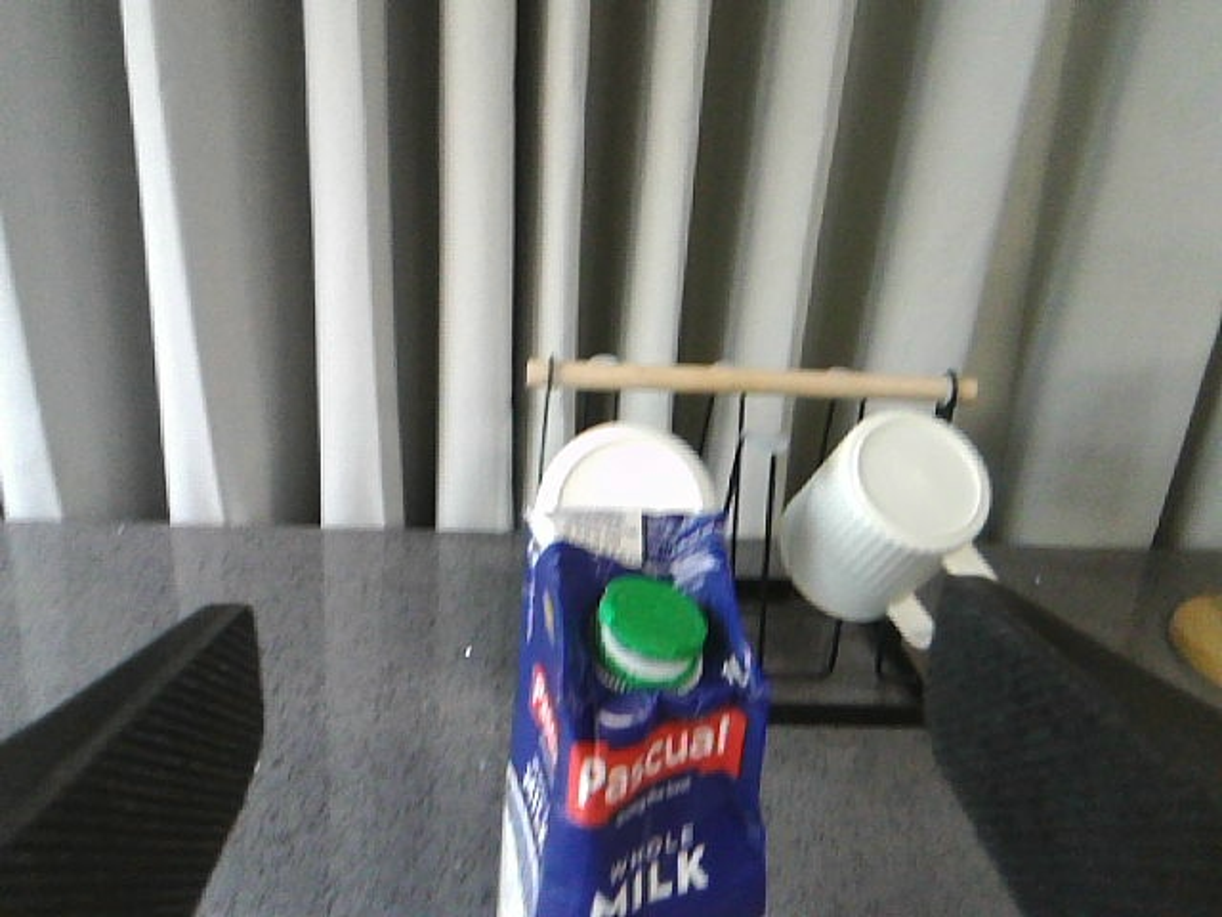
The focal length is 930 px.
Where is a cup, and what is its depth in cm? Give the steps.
Pixel: (898, 497)
Endpoints: (807, 597), (966, 437)
Size in pixels = √((966 − 807)² + (597 − 437)²) = 226 px
Actual size ≈ 11.9 cm
Distance = focal length × actual size ÷ size in pixels = 930 × 11.9 ÷ 226 = 49.0 cm
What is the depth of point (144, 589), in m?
0.594
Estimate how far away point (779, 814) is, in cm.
44.6
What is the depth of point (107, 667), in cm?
52.3
